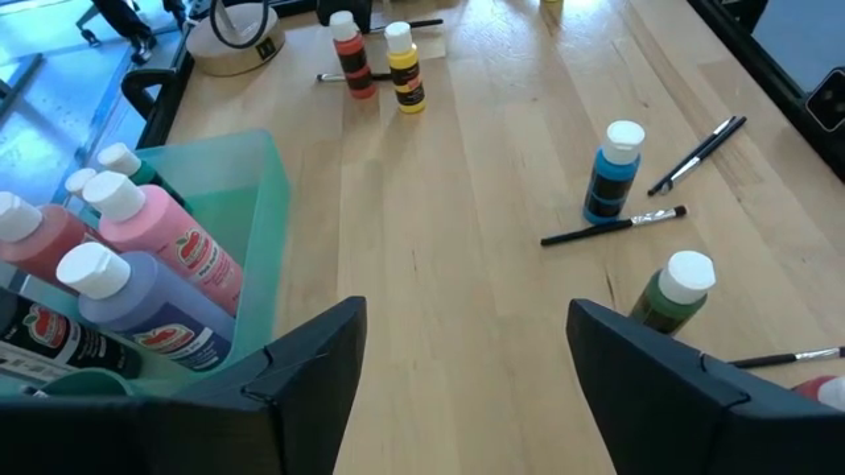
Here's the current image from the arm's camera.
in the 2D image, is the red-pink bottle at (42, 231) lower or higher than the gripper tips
Higher.
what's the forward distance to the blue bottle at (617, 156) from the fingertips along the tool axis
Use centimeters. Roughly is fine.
About 23 cm.
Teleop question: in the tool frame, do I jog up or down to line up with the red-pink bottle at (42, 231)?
Down.
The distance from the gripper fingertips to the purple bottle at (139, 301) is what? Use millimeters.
About 234 mm.
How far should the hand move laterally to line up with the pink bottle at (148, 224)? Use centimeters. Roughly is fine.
20 cm to the left.
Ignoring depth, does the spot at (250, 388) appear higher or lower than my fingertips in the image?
Lower.
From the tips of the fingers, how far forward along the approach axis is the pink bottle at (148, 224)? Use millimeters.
About 176 mm.
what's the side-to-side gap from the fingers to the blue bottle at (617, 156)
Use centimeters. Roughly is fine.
14 cm to the right.
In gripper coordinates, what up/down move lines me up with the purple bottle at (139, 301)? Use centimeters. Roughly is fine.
7 cm down.
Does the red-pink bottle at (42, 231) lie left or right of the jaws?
Left.
